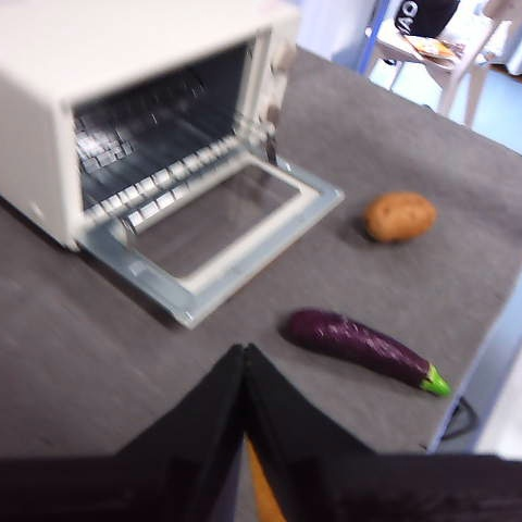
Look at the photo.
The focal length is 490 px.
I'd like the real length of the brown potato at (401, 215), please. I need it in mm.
Maybe 91 mm.
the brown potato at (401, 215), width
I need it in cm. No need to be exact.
About 6 cm, judging by the image.
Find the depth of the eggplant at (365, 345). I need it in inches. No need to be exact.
The eggplant at (365, 345) sits about 19 in away.
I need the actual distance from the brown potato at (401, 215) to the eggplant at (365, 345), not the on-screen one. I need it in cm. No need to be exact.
It comes to 20 cm.
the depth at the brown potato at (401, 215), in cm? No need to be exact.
Around 61 cm.
